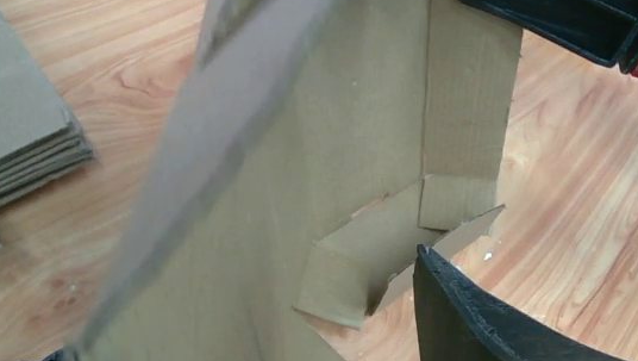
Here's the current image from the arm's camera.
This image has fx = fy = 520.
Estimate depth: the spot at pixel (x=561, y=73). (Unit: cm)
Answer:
About 45.4 cm.
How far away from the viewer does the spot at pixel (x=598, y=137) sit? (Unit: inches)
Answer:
About 16.7 in.
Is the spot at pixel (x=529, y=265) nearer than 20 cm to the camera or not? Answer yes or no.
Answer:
No.
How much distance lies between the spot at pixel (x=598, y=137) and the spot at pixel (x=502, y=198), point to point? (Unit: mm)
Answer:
About 130 mm.
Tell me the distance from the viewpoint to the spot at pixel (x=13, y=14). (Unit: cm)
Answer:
About 32.7 cm.
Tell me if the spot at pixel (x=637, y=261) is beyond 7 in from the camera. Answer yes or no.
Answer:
Yes.
